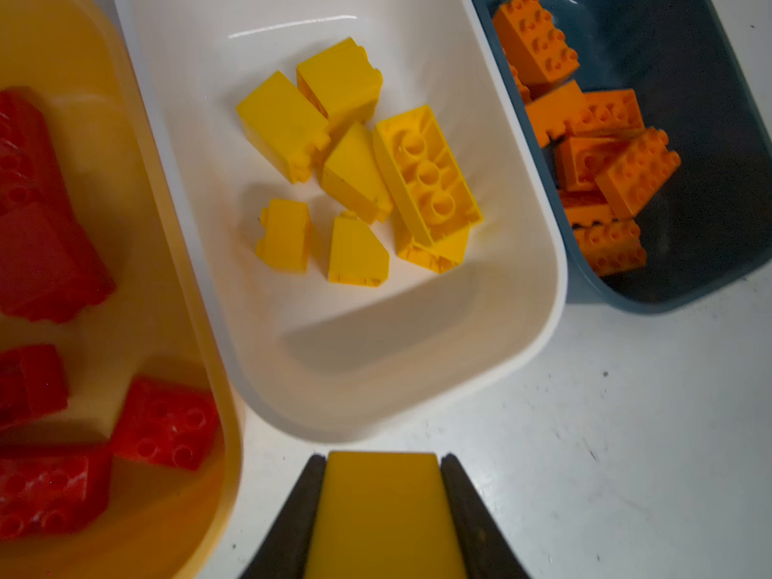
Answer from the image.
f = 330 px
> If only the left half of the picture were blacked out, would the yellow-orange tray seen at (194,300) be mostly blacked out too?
yes
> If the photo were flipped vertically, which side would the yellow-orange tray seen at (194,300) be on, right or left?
left
